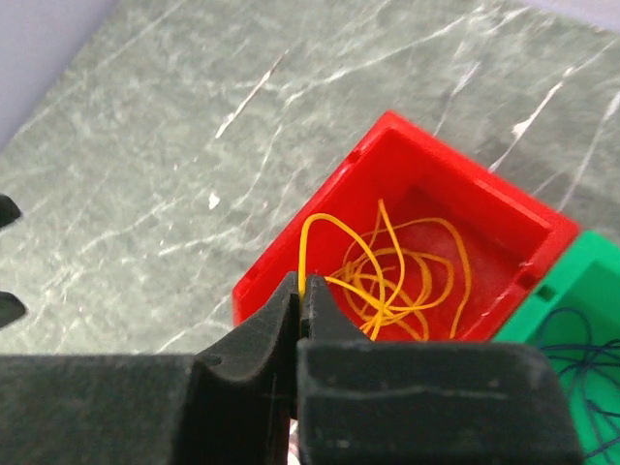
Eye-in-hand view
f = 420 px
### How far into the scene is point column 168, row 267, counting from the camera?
Close to 0.375 meters.

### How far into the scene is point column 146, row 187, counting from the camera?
Close to 0.414 meters.

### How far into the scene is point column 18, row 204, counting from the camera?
Close to 0.487 meters.

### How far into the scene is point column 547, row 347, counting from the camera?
Close to 0.237 meters.

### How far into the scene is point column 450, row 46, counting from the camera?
Close to 0.326 meters.

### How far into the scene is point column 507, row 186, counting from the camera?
Close to 0.204 meters.

